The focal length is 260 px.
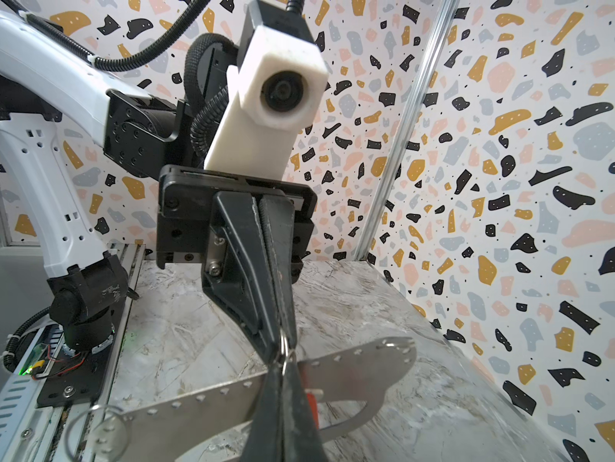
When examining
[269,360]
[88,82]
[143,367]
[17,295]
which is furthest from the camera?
[17,295]

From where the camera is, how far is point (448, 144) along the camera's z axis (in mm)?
744

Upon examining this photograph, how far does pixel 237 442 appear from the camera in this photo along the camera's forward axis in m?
0.350

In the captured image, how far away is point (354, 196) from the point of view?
90.1 centimetres

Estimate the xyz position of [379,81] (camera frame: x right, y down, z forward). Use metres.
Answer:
(0.204, -0.408, 0.770)

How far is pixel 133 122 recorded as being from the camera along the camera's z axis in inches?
8.33

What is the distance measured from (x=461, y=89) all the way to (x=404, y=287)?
53.7 cm

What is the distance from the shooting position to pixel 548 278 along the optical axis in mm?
554

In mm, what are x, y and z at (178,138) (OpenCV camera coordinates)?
(-111, -74, 211)

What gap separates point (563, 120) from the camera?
21.46 inches

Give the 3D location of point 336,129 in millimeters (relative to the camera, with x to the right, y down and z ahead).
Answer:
(83, -284, 782)

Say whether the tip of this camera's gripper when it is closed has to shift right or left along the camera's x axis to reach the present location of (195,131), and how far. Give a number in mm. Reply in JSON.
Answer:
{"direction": "left", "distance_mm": 65}

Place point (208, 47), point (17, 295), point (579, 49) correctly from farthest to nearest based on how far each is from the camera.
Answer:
point (579, 49) → point (17, 295) → point (208, 47)

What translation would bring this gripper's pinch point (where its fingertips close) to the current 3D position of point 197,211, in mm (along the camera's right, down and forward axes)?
(-51, -60, 43)

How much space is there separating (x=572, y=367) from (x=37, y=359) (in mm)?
903

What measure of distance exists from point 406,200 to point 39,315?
3.029ft

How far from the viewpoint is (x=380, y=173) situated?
2.960 feet

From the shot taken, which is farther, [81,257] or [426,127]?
[426,127]

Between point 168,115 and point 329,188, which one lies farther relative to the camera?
point 329,188

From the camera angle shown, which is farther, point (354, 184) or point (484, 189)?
point (354, 184)

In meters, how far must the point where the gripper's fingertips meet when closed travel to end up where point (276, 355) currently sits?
0.009

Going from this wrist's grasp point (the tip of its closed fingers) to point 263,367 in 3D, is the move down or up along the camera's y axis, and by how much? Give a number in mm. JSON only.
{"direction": "down", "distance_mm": 180}

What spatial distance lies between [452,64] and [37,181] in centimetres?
92.8

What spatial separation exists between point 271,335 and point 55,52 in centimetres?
32.1

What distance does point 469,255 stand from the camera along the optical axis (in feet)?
2.247

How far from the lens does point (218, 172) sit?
0.152m

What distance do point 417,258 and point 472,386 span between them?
1.071 feet
